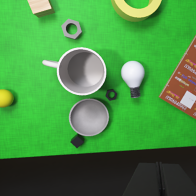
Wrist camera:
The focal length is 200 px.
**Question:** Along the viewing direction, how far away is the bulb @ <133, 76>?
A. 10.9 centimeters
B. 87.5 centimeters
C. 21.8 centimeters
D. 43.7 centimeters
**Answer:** D. 43.7 centimeters

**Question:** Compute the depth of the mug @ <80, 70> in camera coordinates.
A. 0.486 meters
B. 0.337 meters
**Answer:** A. 0.486 meters

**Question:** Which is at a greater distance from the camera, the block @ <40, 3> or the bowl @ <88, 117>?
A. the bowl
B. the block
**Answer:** A. the bowl

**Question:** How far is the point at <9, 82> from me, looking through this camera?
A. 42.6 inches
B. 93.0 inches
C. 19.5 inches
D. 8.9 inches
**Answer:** C. 19.5 inches

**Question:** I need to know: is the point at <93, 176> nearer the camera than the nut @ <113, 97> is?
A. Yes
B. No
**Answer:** B. No

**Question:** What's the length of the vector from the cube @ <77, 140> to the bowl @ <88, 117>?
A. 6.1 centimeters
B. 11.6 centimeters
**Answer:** A. 6.1 centimeters

